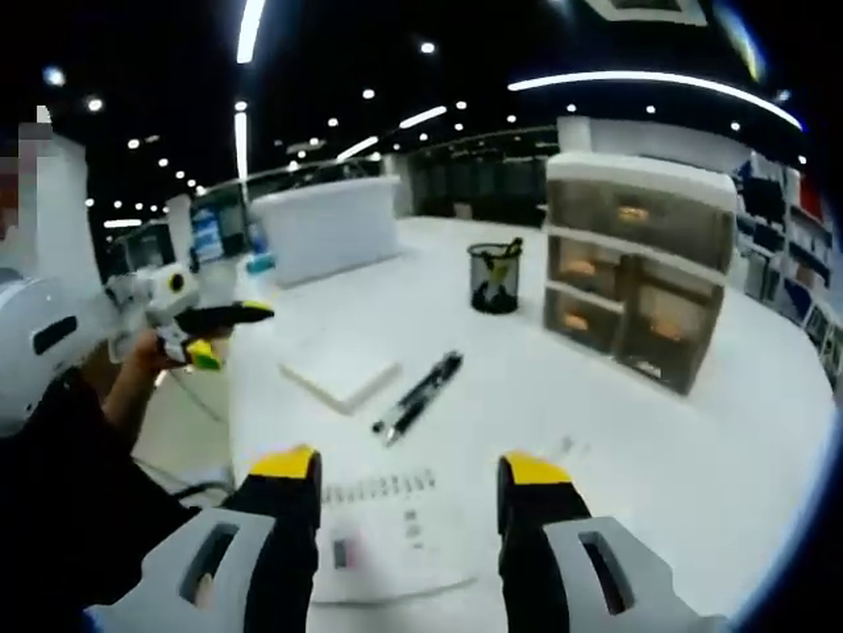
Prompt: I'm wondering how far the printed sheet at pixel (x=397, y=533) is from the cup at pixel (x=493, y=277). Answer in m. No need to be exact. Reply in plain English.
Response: The distance separating the cup and the printed sheet is roughly 0.36 meters.

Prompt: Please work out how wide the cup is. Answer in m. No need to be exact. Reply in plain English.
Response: The span of the cup from edge to edge is 0.07 meters.

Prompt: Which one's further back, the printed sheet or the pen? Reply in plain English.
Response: Between the printed sheet and the pen, the one lying at greater depth is the pen.

